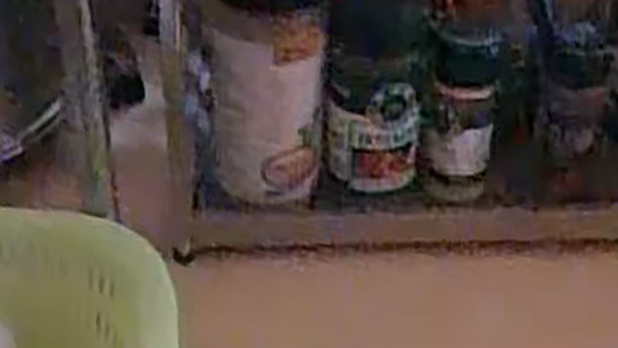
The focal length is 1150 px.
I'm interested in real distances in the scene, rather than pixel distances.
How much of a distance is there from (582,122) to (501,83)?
2.90 inches

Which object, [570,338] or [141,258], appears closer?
[141,258]

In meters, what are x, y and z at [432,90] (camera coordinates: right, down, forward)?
(0.070, -0.047, 0.657)

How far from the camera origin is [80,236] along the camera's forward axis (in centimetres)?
54.0

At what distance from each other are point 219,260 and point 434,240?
0.418ft

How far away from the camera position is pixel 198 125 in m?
0.66

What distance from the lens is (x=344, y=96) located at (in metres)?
0.66

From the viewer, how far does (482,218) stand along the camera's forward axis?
27.15 inches

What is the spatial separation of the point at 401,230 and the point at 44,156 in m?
0.21

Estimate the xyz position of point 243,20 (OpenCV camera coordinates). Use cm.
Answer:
(-3.5, -8.3, 62.9)

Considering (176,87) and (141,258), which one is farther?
(176,87)

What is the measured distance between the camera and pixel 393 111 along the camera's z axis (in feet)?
2.18

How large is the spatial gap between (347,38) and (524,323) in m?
0.19

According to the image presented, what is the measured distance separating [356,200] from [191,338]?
0.13 meters

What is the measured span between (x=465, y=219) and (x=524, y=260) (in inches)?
1.67

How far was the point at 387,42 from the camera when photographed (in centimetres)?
63.8

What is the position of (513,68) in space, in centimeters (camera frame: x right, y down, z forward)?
(11.8, -6.1, 66.6)

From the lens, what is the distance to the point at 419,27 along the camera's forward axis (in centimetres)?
64.2

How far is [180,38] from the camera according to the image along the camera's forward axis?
0.63 meters

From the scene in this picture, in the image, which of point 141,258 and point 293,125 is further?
point 293,125

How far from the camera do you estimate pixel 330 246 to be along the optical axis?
0.68m
